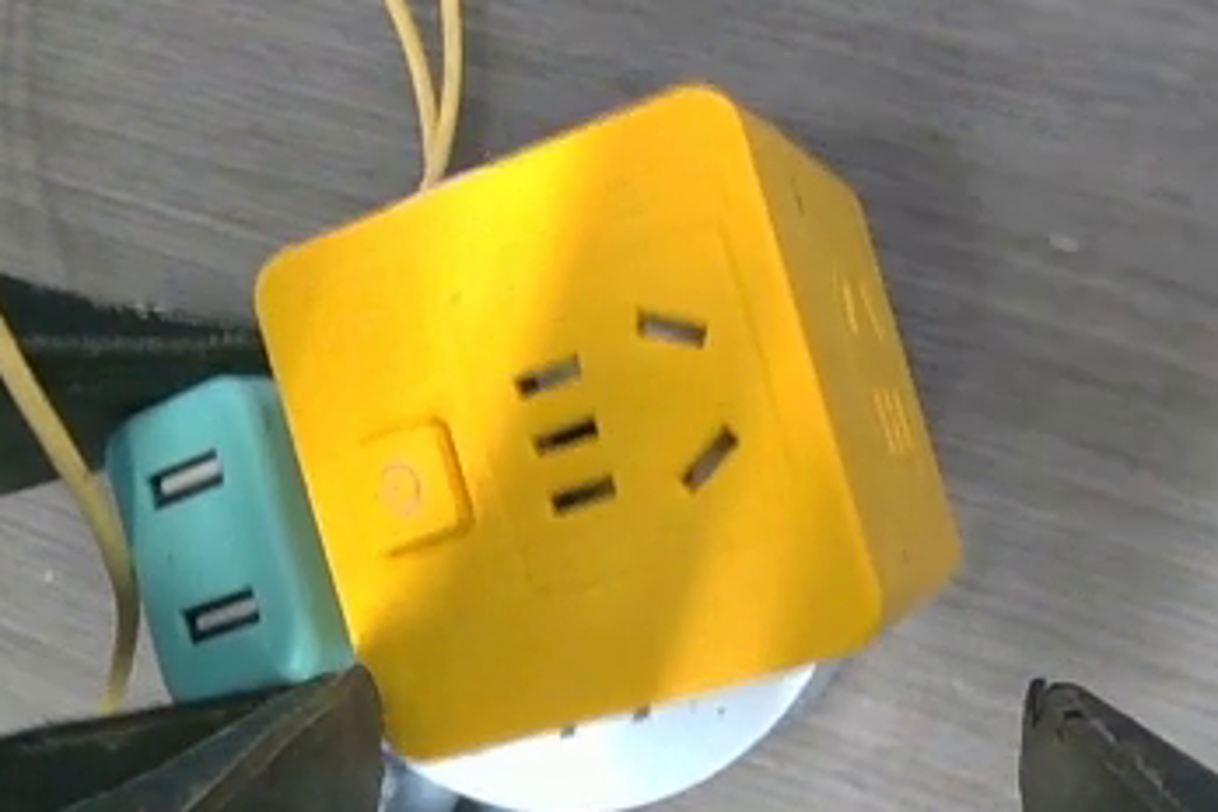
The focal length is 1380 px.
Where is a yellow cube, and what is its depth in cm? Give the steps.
Pixel: (600, 397)
Endpoints: (525, 150), (687, 693)
Apparent size = √((687 - 525)² + (693 - 150)²) = 567 px
Physical size ≈ 5.8 cm
Distance from the camera = focal length · physical size / apparent size = 1380 · 5.8 / 567 = 14.1 cm
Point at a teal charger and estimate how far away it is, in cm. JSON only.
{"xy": [236, 582], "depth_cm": 17.2}
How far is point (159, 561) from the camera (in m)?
0.175
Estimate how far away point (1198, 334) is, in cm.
20.5
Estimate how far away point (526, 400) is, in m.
0.143
